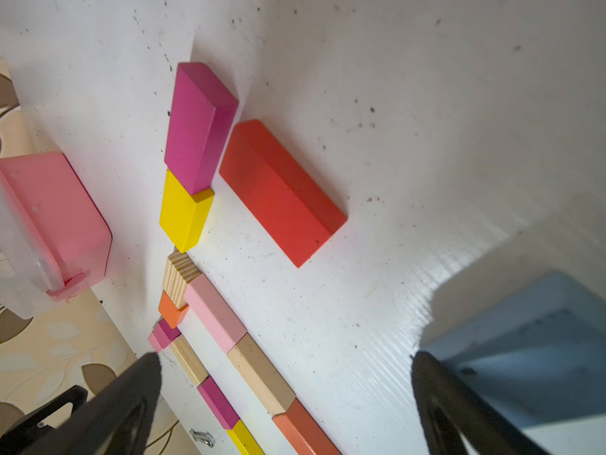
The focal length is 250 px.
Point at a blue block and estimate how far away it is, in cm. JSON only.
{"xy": [547, 354], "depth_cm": 7.1}
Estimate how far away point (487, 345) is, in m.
0.081
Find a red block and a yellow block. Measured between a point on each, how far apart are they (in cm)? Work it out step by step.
Red block: at (272, 184), depth ~ 10.7 cm
Yellow block: at (186, 209), depth ~ 16.2 cm
Difference in the image plane ~ 5.8 cm
Depth difference = 16.2 - 10.7 = 5.5 cm
Total distance = sqrt(difference in the image plane**2 + depth difference**2) = sqrt(5.8**2 + 5.5**2) = 8.0 cm
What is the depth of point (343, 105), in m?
0.091
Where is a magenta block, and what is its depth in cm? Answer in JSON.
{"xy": [203, 103], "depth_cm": 11.5}
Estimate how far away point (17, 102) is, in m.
0.449
